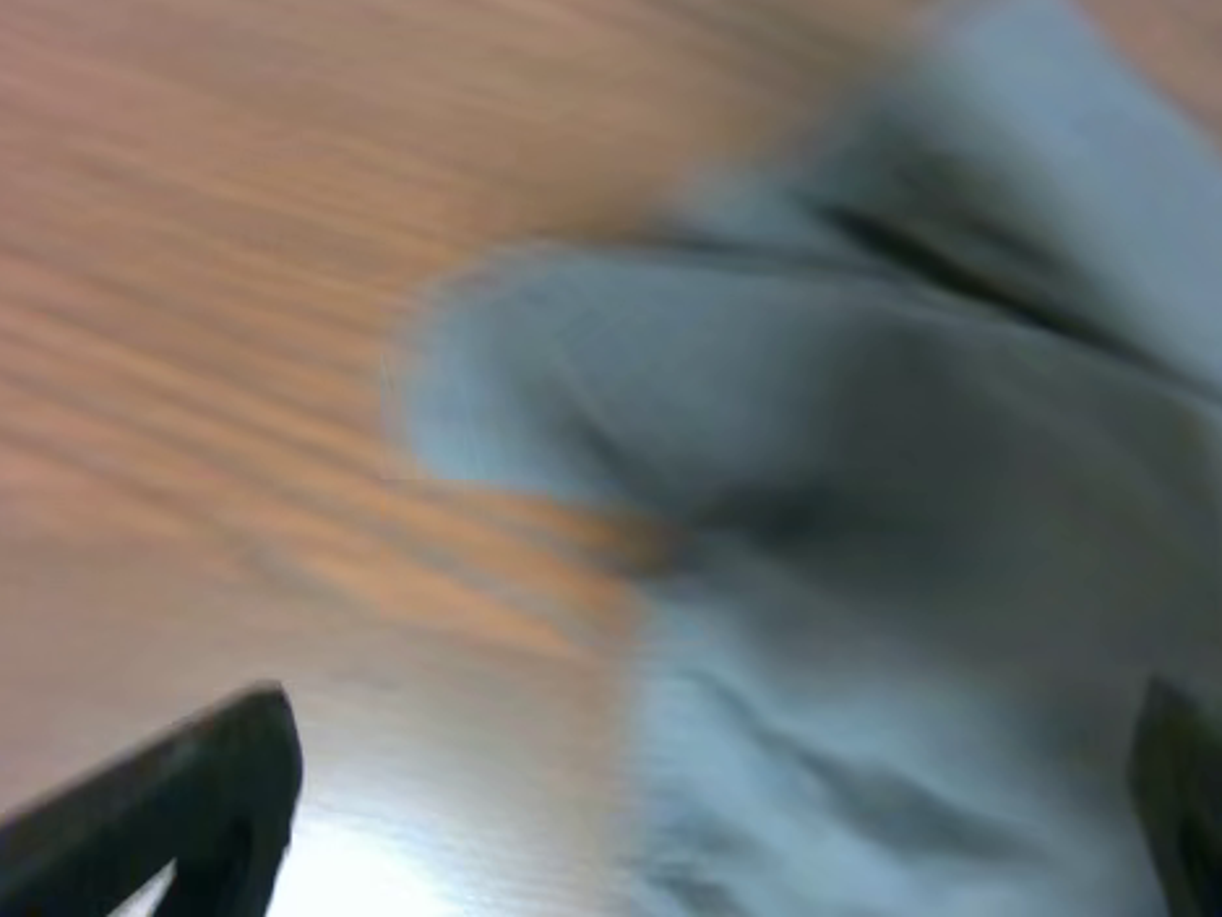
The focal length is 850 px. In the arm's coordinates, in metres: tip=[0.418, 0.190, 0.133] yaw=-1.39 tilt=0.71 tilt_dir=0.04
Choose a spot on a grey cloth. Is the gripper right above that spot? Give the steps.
Grey cloth: pixel (1046, 431)
Where the gripper would land: (645, 714)
Offset right in the picture ≈ 0.124 m
Offset up in the picture ≈ 0.086 m
Picture right, in the arm's axes = (cos(yaw), sin(yaw)) = (cos(-1.39), sin(-1.39)) = (0.180, -0.984)
Picture up, in the arm's axes = (-sin(yaw), cos(yaw)) = (0.984, 0.180)
Move = offset right · picture right + offset up · picture up = 0.124 · (0.180, -0.984) + 0.086 · (0.984, 0.180) = (0.107, -0.107) m
New position = tip + move = (0.418, 0.190) + (0.107, -0.107) = (0.525, 0.083) m
Distance to move = √(0.107² + (-0.107)²) = 0.151 m
Lined up (within 0.02 m)? 0.151 ≥ 0.02, so no
